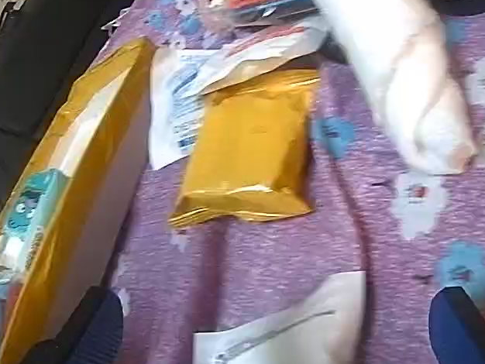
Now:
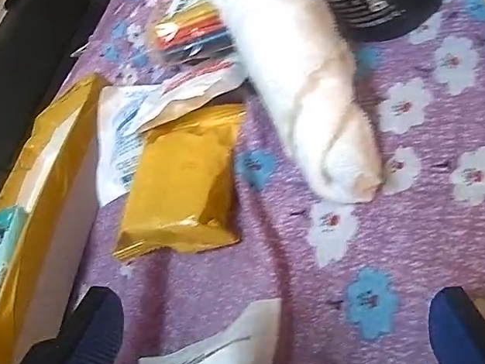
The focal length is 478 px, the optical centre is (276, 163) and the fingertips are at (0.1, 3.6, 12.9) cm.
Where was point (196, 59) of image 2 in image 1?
[260, 24]
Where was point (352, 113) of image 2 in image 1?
[447, 82]
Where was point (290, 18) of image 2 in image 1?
out of view
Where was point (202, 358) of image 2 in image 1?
[271, 335]
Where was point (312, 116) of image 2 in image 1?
[408, 82]
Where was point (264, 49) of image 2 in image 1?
[354, 11]
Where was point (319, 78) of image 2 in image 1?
[415, 43]
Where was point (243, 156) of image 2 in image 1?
[319, 123]
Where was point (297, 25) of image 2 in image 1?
out of view
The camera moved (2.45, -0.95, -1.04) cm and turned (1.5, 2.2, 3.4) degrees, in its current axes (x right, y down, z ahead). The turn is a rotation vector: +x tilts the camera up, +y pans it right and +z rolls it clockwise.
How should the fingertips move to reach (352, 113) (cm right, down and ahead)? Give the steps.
Match in image 1: (447, 82)
Lens distortion: too large to triangulate
Depth by eye ≈ 17.2 cm
Right of the camera = (x - centre x) × depth / focal length = (352 - 276) × 17.2 / 478 = 2.7 cm
Down from the camera = (y - centre y) × depth / focal length = (113 - 163) × 17.2 / 478 = -1.8 cm
From the fingertips = (right, down, depth) - fingertips = (2.7, -1.8, 17.2) - (0.1, 3.6, 12.9) = (2.6, -5.4, 4.3) cm
If I closed now, would that point be between the fingertips? no
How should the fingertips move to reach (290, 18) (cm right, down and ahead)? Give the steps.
Match in image 1: out of view, so can't triangulate
Depth by eye ≈ 17.7 cm
Right of the camera ≈ 0.5 cm
Down from the camera ≈ -5.6 cm
From the fingertips = (right, down, depth) - fingertips = (0.5, -5.6, 17.7) - (0.1, 3.6, 12.9) = (0.4, -9.2, 4.8) cm
If I closed now, would that point be between the fingertips? no
